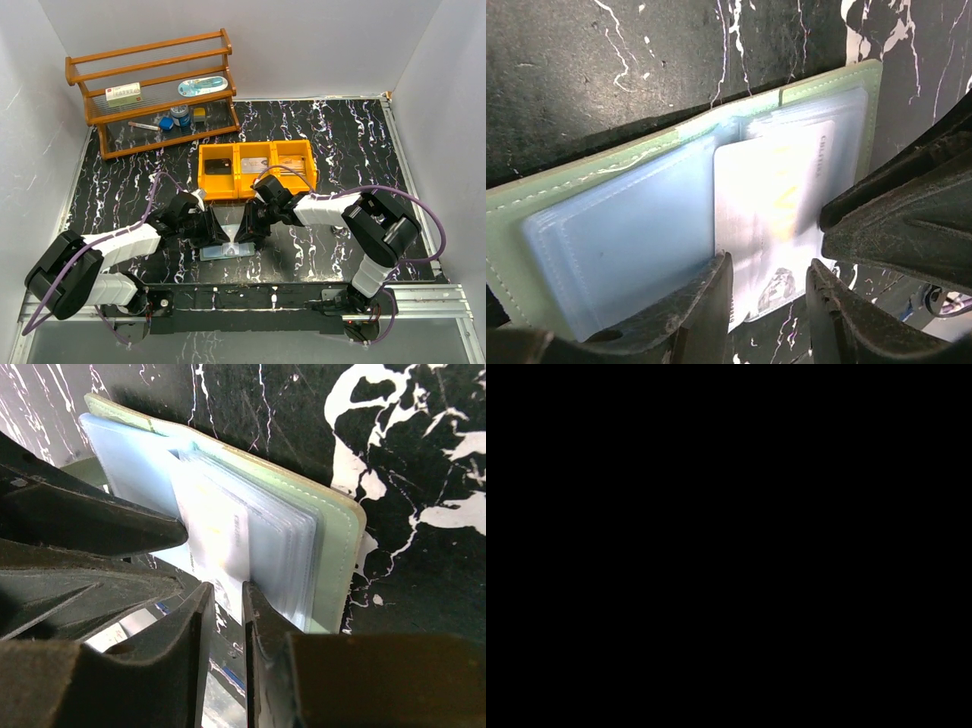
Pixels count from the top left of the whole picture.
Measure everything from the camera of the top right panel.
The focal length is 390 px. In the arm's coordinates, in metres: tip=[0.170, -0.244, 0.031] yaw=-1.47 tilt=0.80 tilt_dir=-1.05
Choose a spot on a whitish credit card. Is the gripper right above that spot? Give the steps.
Whitish credit card: pixel (771, 190)
Going straight down, the gripper lands at: (742, 246)
Gap right in the image ≈ 0.014 m
Gap up in the image ≈ 0.022 m
Image right, in the arm's axes = (cos(yaw), sin(yaw)) = (cos(-1.47), sin(-1.47)) = (0.101, -0.995)
Image up, in the arm's axes = (-sin(yaw), cos(yaw)) = (0.995, 0.101)
Move = gap right × image right + gap up × image up = 0.014 × (0.101, -0.995) + 0.022 × (0.995, 0.101) = (0.023, -0.012) m
Goal = tip + move = (0.170, -0.244) + (0.023, -0.012) = (0.193, -0.256) m
Distance to move = √(0.023² + (-0.012)²) = 0.026 m
Lined up (within 0.02 m)? 0.026 ≥ 0.02, so no
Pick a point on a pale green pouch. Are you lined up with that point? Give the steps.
Pale green pouch: pixel (487, 218)
Going straight down, the gripper lands at: (742, 246)
Gap right in the image ≈ -0.076 m
Gap up in the image ≈ 0.046 m
Image right, in the arm's axes = (cos(yaw), sin(yaw)) = (cos(-1.47), sin(-1.47)) = (0.101, -0.995)
Image up, in the arm's axes = (-sin(yaw), cos(yaw)) = (0.995, 0.101)
Move = gap right × image right + gap up × image up = -0.076 × (0.101, -0.995) + 0.046 × (0.995, 0.101) = (0.038, 0.080) m
Goal = tip + move = (0.170, -0.244) + (0.038, 0.080) = (0.208, -0.164) m
Distance to move = √(0.038² + 0.080²) = 0.089 m
Lined up (within 0.02 m)? 0.089 ≥ 0.02, so no
